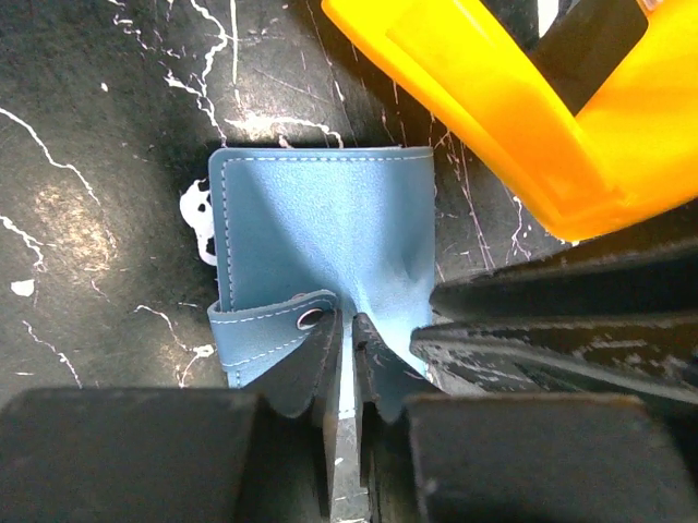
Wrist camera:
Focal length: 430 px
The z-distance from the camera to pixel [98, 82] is 0.116 meters.
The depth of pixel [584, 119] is 0.166 meters.
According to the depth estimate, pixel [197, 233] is 0.139 meters from the camera.
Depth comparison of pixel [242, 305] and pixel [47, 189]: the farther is pixel [242, 305].
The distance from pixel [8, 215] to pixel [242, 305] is 0.071 meters.
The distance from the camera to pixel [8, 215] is 0.118 meters.
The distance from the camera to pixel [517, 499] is 0.030 meters.
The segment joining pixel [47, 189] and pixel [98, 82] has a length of 0.034 meters.
